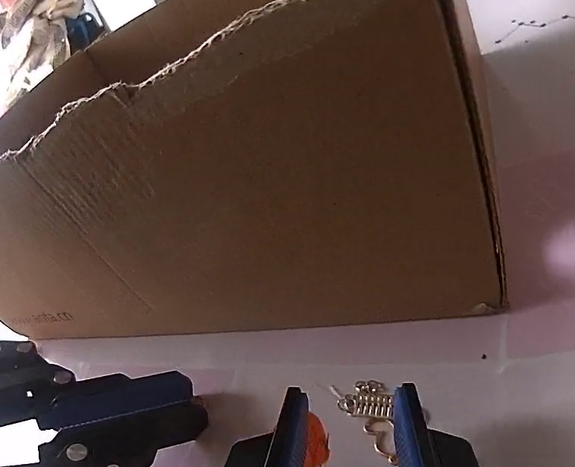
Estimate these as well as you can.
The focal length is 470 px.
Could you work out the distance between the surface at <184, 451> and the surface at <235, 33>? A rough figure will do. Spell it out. Fourteen centimetres.
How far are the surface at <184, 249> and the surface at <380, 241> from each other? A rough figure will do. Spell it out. Seven centimetres.
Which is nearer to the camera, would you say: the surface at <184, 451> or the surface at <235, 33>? The surface at <235, 33>.
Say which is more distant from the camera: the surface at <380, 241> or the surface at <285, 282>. The surface at <285, 282>.
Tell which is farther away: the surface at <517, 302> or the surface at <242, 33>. The surface at <517, 302>.
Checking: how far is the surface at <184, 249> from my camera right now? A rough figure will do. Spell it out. Sixteen centimetres.
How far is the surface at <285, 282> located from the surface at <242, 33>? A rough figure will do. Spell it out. Nine centimetres.
